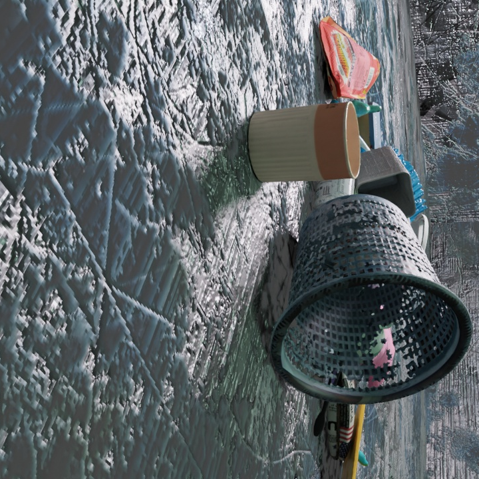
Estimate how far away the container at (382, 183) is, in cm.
103.4
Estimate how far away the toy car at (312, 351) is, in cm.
85.5
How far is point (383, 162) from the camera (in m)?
1.087
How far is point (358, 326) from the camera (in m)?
0.888
